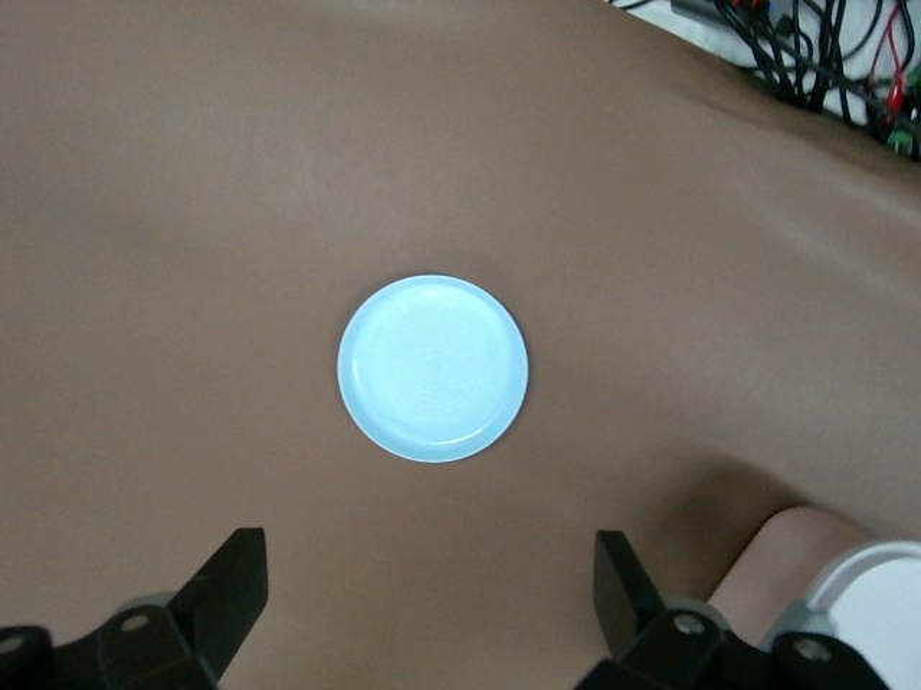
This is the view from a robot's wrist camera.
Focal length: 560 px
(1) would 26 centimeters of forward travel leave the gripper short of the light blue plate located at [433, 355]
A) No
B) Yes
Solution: B
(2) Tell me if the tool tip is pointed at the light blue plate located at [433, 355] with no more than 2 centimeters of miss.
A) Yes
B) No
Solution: B
